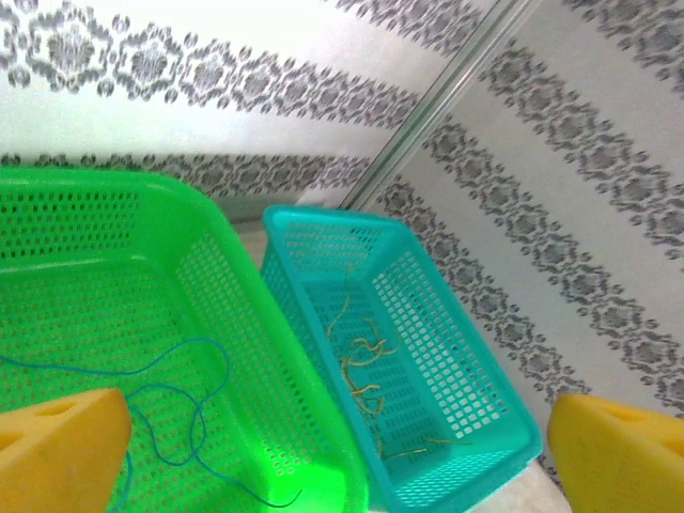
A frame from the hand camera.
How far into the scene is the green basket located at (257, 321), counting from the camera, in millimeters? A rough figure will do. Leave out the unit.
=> 392
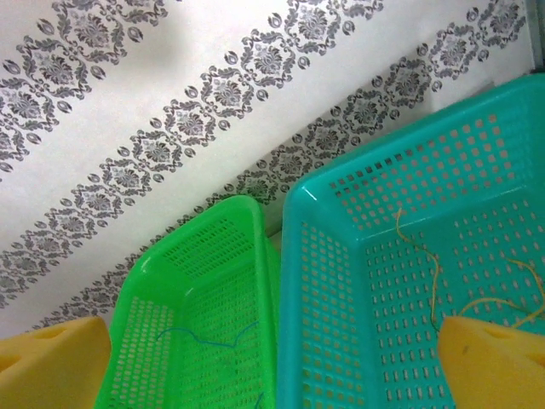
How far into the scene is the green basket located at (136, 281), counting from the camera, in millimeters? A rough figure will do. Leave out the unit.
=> 504
